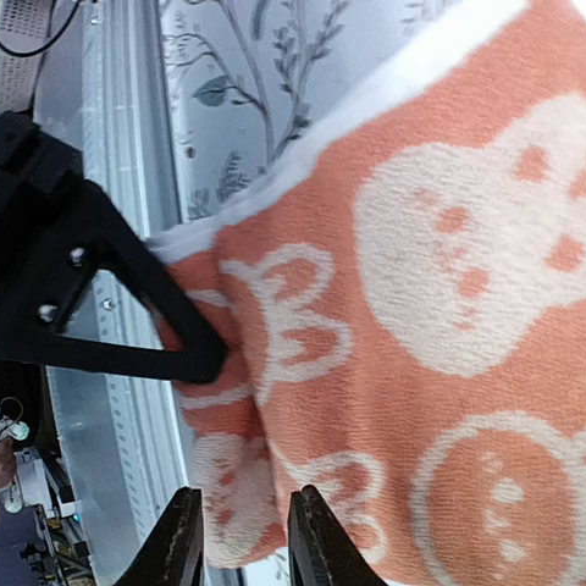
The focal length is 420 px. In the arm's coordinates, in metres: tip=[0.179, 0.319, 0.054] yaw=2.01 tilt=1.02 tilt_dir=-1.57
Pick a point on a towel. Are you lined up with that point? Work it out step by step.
Towel: at (413, 289)
Going straight down, the gripper lands at: (329, 467)
Offset right in the picture ~ 0.021 m
Offset up in the picture ~ 0.052 m
Picture right, in the arm's axes = (cos(yaw), sin(yaw)) = (cos(2.01), sin(2.01)) = (-0.425, 0.905)
Picture up, in the arm's axes = (-sin(yaw), cos(yaw)) = (-0.905, -0.425)
Move = offset right * picture right + offset up * picture up = 0.021 * (-0.425, 0.905) + 0.052 * (-0.905, -0.425) = (-0.056, -0.003) m
New position = tip + move = (0.179, 0.319) + (-0.056, -0.003) = (0.123, 0.316) m
Length of the move = sqrt((-0.056)**2 + (-0.003)**2) = 0.056 m
Lined up (within 0.02 m)? 0.056 >= 0.02, so no
